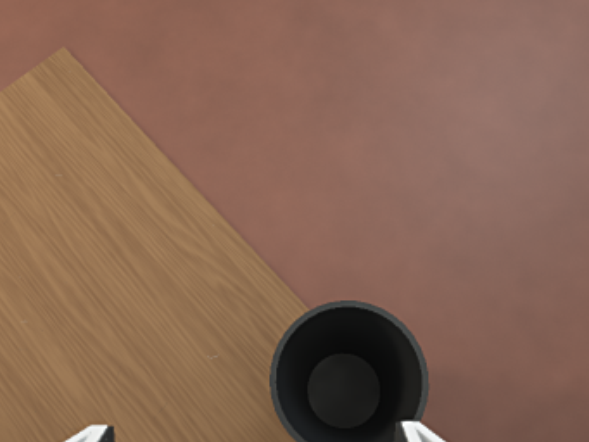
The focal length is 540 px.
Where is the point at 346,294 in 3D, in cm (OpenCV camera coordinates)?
(3.5, 5.0, 36.6)

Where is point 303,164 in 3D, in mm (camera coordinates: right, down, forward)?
(6, -41, 402)

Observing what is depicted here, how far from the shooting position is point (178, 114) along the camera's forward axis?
1.392 ft

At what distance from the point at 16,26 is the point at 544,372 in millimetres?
486

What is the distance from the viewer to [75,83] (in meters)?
0.438

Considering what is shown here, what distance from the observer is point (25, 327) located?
37.0 cm

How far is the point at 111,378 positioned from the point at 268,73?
0.833 ft

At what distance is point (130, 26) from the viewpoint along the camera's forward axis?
0.457 metres

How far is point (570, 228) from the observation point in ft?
1.222

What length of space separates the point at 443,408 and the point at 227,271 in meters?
0.168

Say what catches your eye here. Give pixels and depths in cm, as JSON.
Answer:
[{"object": "cup", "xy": [348, 380], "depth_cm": 34.0}]

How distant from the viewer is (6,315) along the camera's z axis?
374 millimetres

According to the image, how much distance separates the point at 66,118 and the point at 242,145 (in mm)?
141

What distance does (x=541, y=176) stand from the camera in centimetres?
38.7

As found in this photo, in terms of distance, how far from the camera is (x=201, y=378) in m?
0.350
